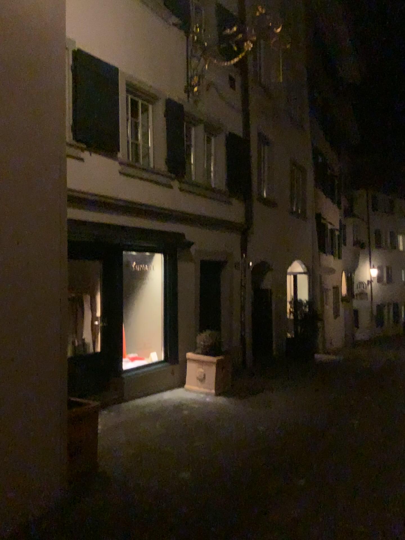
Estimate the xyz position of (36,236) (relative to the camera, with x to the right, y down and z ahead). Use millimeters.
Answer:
(-1079, -181, 2943)

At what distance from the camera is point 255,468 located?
4.03 metres

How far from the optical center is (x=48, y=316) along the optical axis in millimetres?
3033

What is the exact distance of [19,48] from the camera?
9.32ft

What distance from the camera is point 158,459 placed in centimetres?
412

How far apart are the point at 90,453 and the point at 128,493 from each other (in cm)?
72

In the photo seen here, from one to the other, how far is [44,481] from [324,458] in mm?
2598

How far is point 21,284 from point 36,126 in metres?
1.04

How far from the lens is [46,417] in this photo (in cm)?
301

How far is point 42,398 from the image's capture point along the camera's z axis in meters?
2.97

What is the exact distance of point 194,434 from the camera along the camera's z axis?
16.0ft

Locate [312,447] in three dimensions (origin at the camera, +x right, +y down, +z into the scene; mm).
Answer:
(1116, 1849, 4566)

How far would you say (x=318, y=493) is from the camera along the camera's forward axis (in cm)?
355

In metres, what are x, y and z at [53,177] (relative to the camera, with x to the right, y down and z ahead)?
(-1.01, -0.59, 3.06)

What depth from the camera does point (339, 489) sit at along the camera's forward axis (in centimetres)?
361
